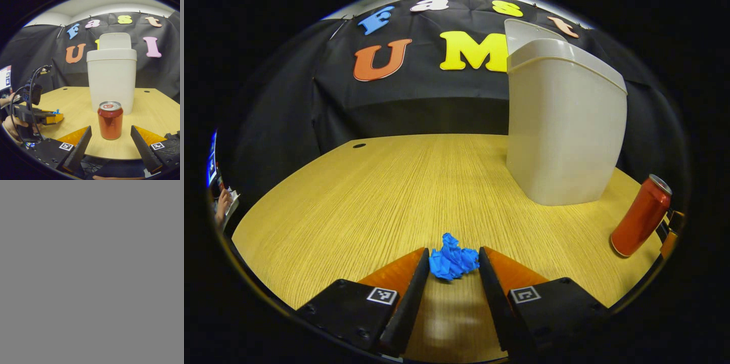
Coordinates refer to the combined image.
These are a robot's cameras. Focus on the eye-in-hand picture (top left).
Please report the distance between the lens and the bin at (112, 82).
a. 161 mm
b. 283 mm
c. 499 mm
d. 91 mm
b. 283 mm
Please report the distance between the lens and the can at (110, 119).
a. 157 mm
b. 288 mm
a. 157 mm
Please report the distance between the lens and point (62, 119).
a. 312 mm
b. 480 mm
a. 312 mm
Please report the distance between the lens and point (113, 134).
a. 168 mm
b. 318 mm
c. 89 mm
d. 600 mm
a. 168 mm
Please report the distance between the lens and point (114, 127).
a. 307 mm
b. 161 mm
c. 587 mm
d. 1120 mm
b. 161 mm
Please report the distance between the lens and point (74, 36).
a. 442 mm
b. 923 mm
b. 923 mm
